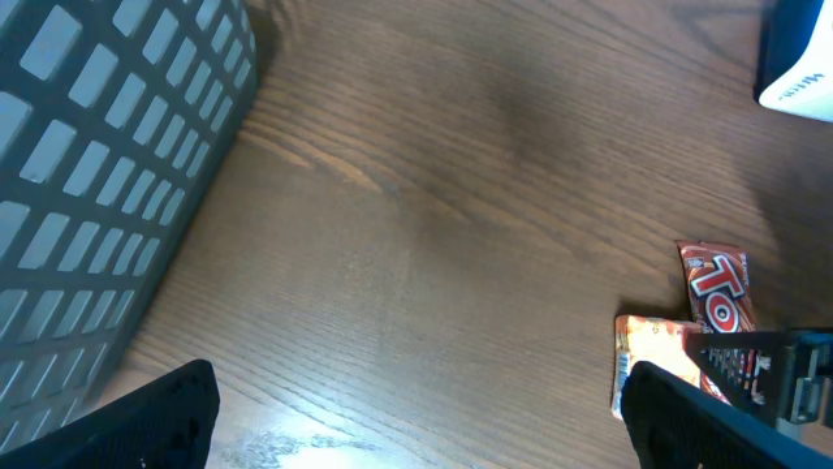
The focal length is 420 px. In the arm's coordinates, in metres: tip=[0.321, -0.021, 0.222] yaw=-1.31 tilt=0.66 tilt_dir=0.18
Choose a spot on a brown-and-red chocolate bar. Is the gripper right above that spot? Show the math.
Brown-and-red chocolate bar: at (716, 266)
Spot straight below the gripper: (399, 340)
Gap right in the image ≈ 0.254 m
Gap up in the image ≈ 0.060 m
Image right, in the arm's axes = (cos(yaw), sin(yaw)) = (cos(-1.31), sin(-1.31)) = (0.258, -0.966)
Image up, in the arm's axes = (-sin(yaw), cos(yaw)) = (0.966, 0.258)
Move = gap right × image right + gap up × image up = 0.254 × (0.258, -0.966) + 0.060 × (0.966, 0.258) = (0.123, -0.230) m
Goal = tip + move = (0.321, -0.021) + (0.123, -0.230) = (0.444, -0.251) m
Distance to move = √(0.123² + (-0.230)²) = 0.261 m
Lined up (within 0.02 m)? 0.261 ≥ 0.02, so no
